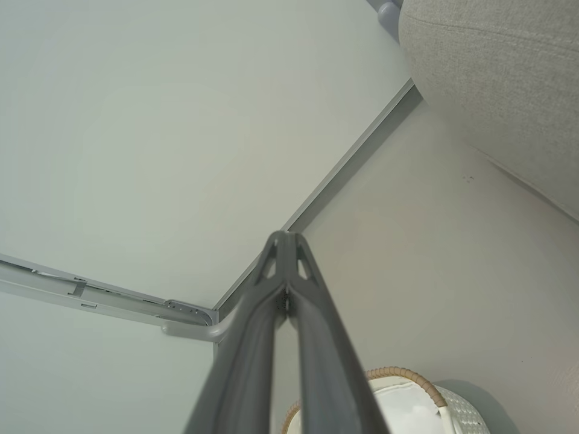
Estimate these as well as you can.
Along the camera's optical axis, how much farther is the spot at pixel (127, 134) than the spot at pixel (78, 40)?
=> 0.117 meters.
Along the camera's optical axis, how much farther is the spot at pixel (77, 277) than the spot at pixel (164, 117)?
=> 0.197 meters.
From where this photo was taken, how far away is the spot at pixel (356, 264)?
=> 0.682 meters.
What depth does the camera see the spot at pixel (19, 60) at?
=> 0.481 meters.
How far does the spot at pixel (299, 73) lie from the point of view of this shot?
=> 0.608 meters.
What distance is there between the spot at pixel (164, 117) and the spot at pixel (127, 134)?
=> 0.088 meters.
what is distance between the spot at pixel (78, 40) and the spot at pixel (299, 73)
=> 0.410 meters.
